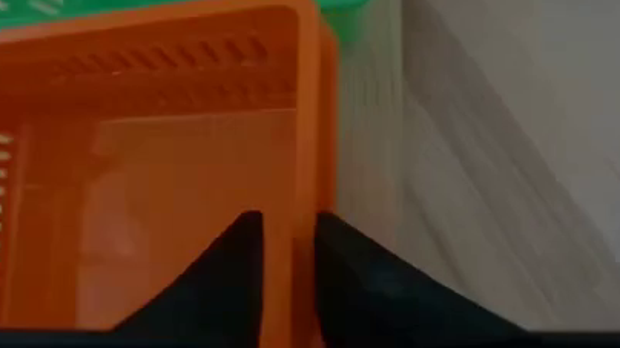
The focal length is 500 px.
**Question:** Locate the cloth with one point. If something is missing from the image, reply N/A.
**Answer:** N/A

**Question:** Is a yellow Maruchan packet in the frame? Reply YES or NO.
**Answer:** NO

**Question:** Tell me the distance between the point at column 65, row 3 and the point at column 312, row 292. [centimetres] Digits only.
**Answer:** 18.4

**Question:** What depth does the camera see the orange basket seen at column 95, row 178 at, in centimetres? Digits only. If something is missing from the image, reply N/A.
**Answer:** 18.1

